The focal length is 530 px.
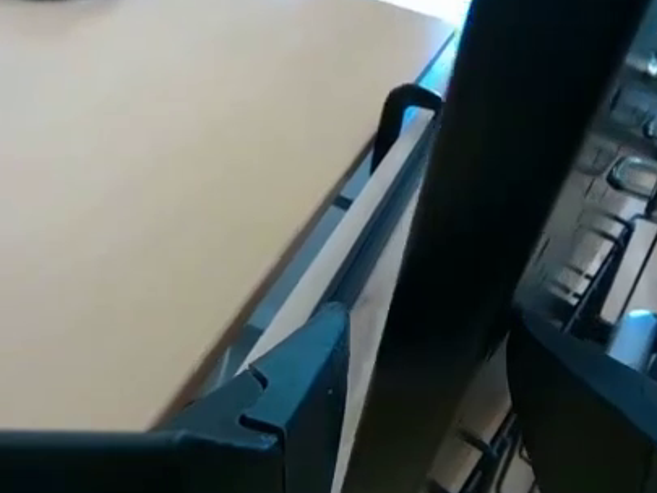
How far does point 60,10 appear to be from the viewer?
2.358 feet

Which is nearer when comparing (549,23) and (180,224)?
(549,23)

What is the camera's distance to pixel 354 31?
0.809 m

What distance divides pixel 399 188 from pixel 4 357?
336mm

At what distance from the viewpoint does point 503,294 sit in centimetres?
7.6

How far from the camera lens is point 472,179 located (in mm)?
69

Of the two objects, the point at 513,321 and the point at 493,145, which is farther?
the point at 513,321

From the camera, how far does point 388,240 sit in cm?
44.8

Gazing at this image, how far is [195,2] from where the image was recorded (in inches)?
31.65

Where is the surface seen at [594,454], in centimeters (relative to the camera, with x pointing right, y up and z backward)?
(3.6, -2.8, -6.7)

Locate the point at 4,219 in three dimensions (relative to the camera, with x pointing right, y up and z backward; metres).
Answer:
(-0.241, 0.020, -0.417)

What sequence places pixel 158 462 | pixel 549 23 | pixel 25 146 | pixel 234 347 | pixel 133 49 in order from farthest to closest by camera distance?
pixel 133 49, pixel 25 146, pixel 234 347, pixel 549 23, pixel 158 462

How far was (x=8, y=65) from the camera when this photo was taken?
59.0 centimetres

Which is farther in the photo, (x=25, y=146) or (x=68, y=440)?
(x=25, y=146)

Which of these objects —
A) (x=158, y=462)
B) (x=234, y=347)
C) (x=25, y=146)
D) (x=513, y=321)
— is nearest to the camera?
(x=158, y=462)

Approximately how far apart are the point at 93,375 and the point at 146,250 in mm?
111

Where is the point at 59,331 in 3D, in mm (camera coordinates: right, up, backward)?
(-168, -54, -348)

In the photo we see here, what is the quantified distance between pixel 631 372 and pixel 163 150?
49.2cm

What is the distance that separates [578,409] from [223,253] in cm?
36.5

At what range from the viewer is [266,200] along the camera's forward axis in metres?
0.472

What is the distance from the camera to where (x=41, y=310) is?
1.180 ft

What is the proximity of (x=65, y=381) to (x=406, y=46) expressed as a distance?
2.193 ft

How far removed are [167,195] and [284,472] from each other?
0.428 metres
